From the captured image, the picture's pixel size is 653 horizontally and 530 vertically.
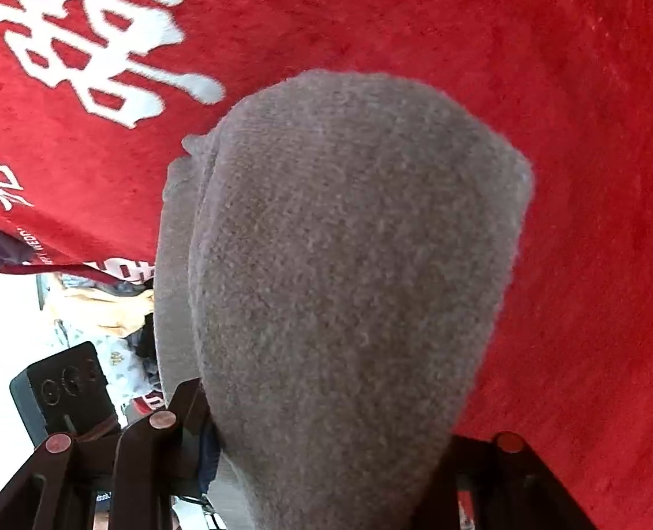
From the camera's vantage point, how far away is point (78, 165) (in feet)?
0.96

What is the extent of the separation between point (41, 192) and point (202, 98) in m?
0.37

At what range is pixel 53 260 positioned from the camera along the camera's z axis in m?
0.79

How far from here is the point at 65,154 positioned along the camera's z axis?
270mm

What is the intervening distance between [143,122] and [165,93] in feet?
0.14

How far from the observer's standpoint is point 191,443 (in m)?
0.07

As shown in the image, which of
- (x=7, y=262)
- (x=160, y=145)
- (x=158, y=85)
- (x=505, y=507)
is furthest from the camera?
(x=7, y=262)

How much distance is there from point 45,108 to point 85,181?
15.3 centimetres

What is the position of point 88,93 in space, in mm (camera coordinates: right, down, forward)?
(-162, -121, 184)

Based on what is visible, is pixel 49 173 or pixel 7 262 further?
pixel 7 262

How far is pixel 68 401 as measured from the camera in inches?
7.21

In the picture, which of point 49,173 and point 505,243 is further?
point 49,173

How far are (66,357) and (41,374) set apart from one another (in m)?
0.03

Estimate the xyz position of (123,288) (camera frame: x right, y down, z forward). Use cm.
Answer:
(-64.9, 7.9, 100.7)

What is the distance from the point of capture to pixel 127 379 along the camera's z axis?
3.436 feet

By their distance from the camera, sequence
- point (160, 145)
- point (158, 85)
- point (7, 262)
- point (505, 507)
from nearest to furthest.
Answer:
point (505, 507) → point (158, 85) → point (160, 145) → point (7, 262)

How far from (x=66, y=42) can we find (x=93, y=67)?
0.090 ft

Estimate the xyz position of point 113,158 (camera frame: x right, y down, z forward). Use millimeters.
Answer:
(-195, -100, 276)

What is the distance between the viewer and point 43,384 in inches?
6.49

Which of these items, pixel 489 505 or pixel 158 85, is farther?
pixel 158 85

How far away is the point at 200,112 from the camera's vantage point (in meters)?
0.21

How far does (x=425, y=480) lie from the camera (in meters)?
0.07

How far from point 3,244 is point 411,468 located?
968 millimetres
